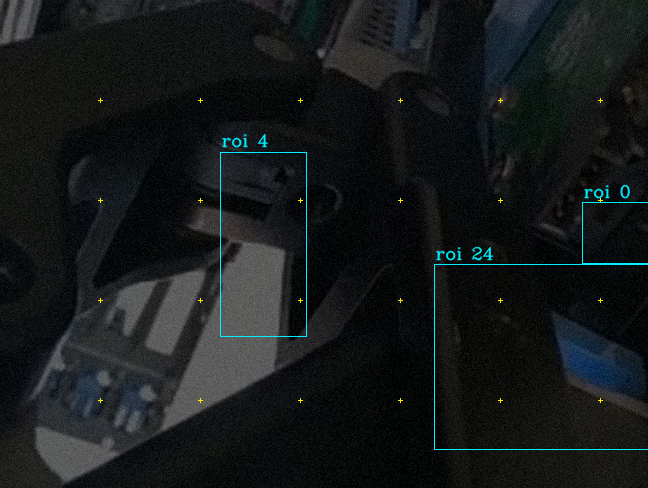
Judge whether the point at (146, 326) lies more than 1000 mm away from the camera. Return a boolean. false
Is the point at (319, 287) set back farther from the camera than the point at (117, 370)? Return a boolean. false
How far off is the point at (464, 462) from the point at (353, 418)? It's about 12 mm.
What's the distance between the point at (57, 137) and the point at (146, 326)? About 401 mm, straight-line.
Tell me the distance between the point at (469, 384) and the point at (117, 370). Estimated: 396 mm.
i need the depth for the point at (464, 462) It's roughly 71 mm from the lens.
